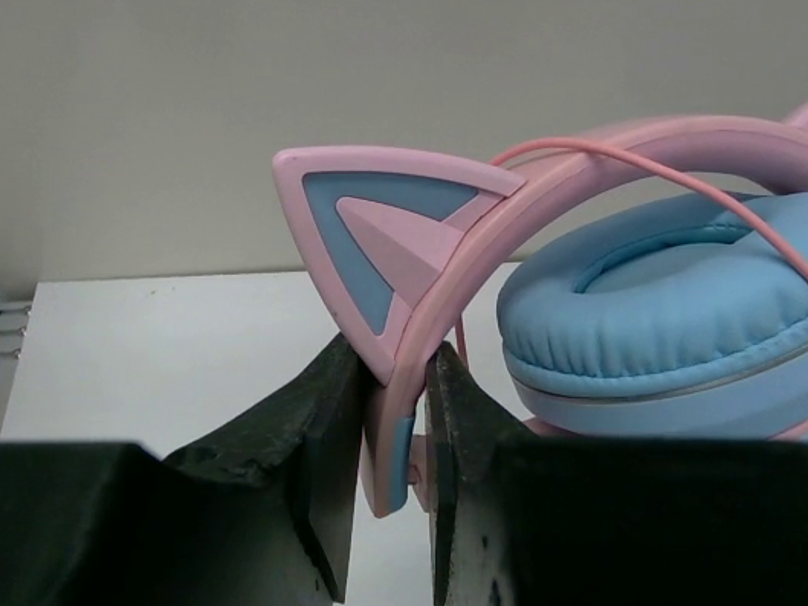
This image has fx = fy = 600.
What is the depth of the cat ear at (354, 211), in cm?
12.0
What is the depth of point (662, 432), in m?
0.125
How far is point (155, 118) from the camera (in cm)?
56.5
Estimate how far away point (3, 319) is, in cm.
70.3
